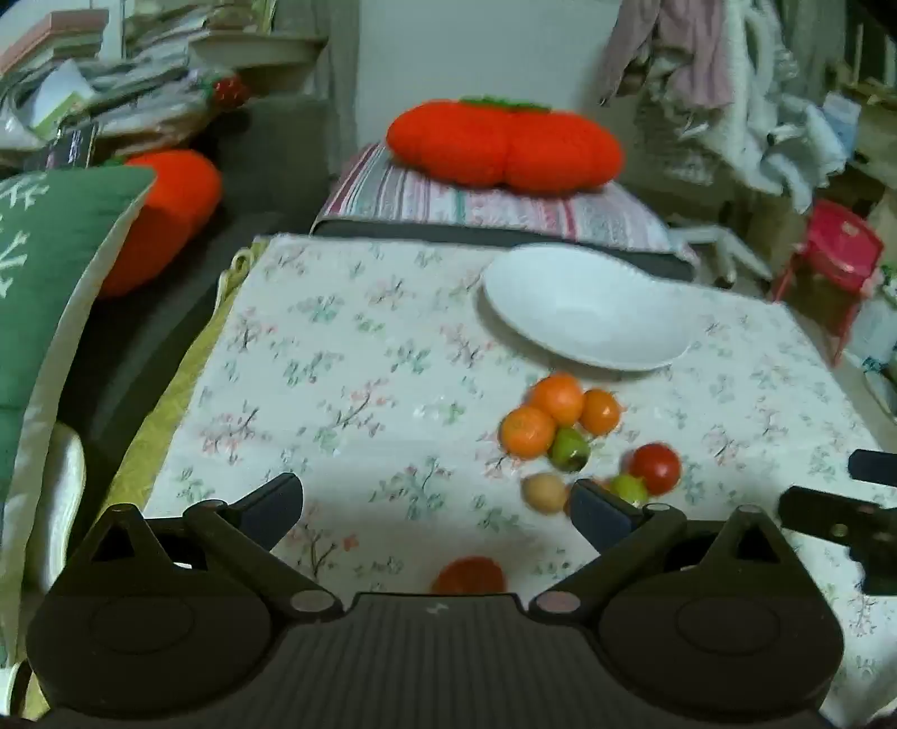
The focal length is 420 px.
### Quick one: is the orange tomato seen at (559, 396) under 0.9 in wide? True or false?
false

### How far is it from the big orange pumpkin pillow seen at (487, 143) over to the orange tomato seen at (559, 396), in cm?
37.5

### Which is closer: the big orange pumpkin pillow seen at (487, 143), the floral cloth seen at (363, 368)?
floral cloth

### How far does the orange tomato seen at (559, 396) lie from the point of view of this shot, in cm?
25.8

